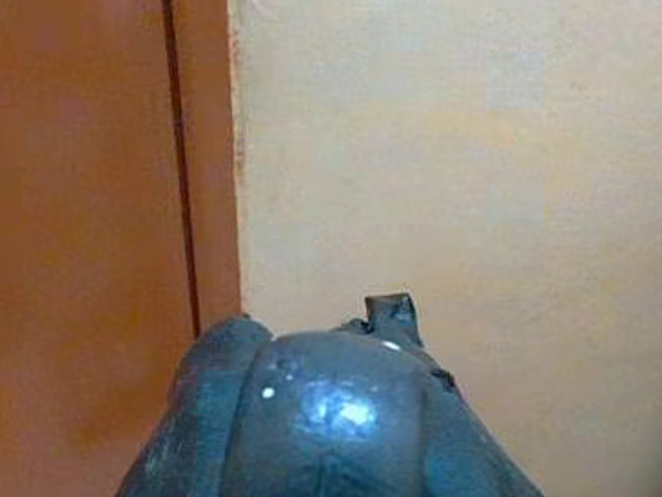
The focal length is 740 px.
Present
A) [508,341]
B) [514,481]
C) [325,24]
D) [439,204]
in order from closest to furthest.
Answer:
[514,481], [325,24], [439,204], [508,341]

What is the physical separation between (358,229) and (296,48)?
0.149m

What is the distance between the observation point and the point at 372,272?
0.602 meters

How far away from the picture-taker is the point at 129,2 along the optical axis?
18.43 inches

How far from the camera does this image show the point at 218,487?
0.060m

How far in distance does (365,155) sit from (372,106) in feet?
0.121

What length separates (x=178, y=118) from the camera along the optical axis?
0.519 metres

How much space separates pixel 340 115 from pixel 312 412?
18.94 inches

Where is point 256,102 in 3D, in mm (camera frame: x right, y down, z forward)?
(-52, -100, 513)

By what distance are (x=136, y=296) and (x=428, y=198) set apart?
24.3 centimetres

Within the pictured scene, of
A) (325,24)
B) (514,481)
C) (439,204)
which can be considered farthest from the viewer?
(439,204)

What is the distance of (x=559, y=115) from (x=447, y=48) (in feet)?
0.345

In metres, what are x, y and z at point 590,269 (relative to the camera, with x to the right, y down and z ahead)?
(0.216, 0.019, 0.641)

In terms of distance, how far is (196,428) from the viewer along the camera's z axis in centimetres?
6.5

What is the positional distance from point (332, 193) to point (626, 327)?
31.2 centimetres

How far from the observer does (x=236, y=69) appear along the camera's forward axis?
1.630ft

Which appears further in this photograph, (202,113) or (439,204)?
(439,204)

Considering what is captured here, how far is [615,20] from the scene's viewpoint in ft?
1.751

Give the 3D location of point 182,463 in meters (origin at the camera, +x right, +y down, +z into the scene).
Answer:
(-0.013, 0.019, 0.063)

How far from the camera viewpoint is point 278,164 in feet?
1.770

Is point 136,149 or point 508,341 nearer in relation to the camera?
point 136,149

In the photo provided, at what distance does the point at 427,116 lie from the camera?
0.541 m

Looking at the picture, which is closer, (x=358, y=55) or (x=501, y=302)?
(x=358, y=55)
